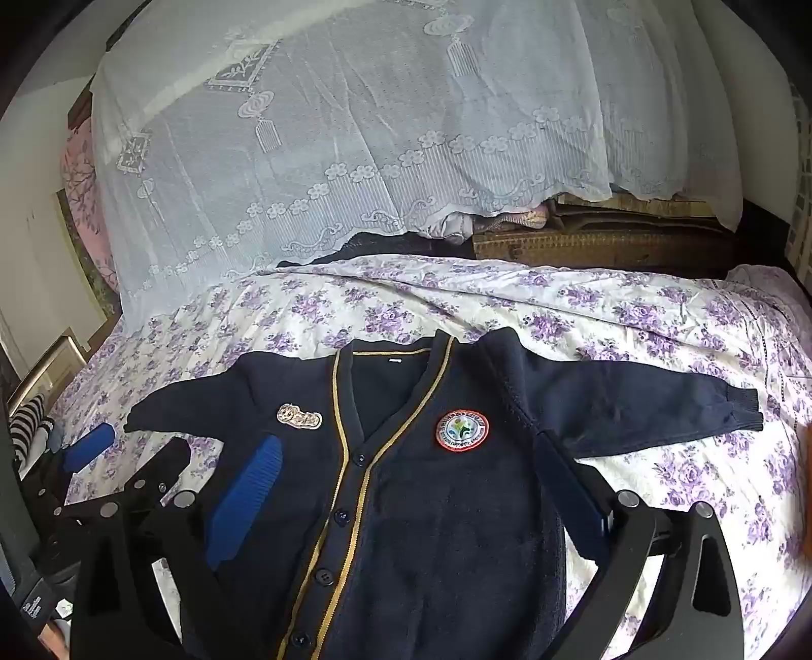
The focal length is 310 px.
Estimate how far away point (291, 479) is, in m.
0.258
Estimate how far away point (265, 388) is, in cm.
35.7
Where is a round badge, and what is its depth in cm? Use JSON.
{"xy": [462, 430], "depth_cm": 27.8}
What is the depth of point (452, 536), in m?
0.199
